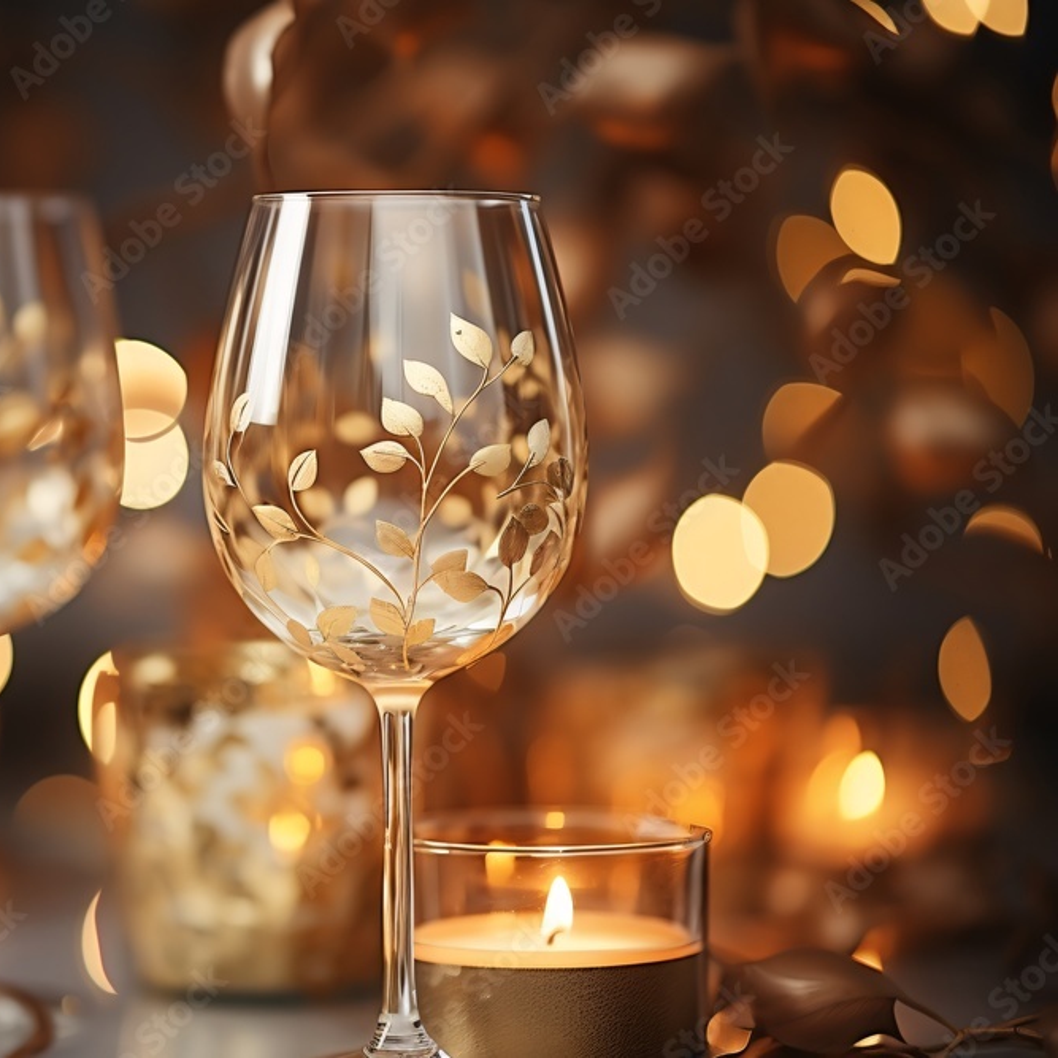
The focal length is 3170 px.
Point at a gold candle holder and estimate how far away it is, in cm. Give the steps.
Location: (241, 817)
Edges: (194, 649), (292, 992)
Apparent size = sqrt((292 - 194)^2 + (992 - 649)^2) = 357 px
Physical size ≈ 9.3 cm
Distance from the camera = focal length * physical size / apparent size = 3170 * 9.3 / 357 = 82.6 cm
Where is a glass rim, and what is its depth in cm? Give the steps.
Location: (570, 849)
Edges: (414, 827), (709, 833)
Apparent size = sqrt((709 - 414)^2 + (833 - 827)^2) = 295 px
Physical size ≈ 7.5 cm
Distance from the camera = focal length * physical size / apparent size = 3170 * 7.5 / 295 = 80.6 cm
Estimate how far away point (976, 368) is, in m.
0.938
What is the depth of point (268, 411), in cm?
73.0
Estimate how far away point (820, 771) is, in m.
0.937
